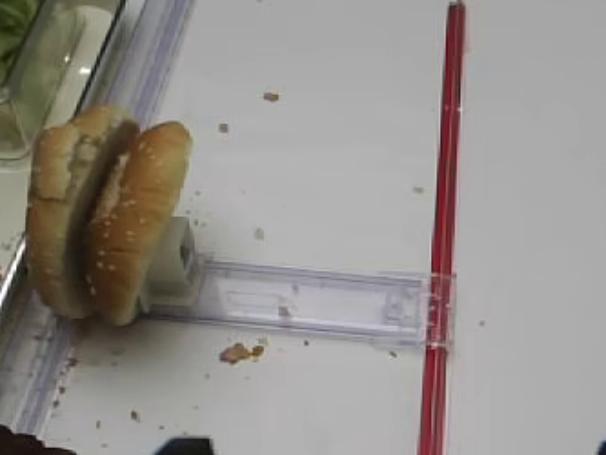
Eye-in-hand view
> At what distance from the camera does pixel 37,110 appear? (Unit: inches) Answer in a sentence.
Measured from the camera, pixel 37,110 is 19 inches away.
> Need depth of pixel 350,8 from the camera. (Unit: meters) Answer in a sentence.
The z-distance from the camera to pixel 350,8 is 0.54 meters.
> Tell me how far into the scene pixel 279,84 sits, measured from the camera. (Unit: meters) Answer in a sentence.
Pixel 279,84 has a depth from the camera of 0.50 meters.
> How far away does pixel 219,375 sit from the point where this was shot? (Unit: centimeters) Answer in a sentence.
The camera is separated from pixel 219,375 by 39 centimeters.
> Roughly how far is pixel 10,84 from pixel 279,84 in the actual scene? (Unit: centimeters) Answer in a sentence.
Between pixel 10,84 and pixel 279,84, the distance is 14 centimeters.
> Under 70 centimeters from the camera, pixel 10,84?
yes
